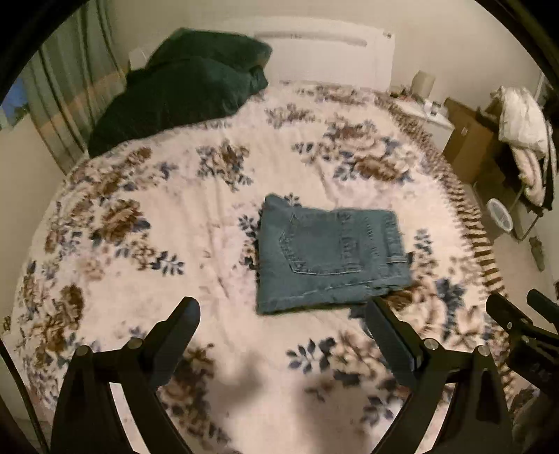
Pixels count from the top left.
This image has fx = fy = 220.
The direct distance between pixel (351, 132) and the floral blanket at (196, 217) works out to 601mm.
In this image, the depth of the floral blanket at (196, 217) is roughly 478mm.
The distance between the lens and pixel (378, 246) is 383mm.
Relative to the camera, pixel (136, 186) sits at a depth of 551mm.
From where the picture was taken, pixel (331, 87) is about 992mm away.
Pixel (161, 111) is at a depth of 691mm.
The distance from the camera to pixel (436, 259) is 398mm.
